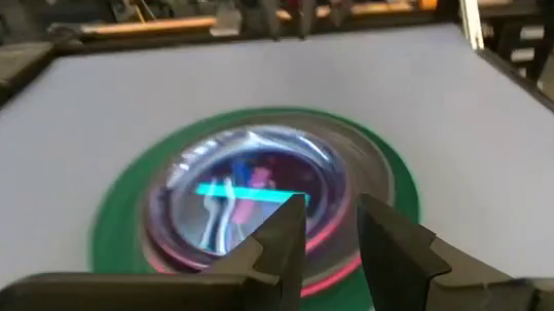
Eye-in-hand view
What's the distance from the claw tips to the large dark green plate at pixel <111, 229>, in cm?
About 21.2 centimeters straight-line.
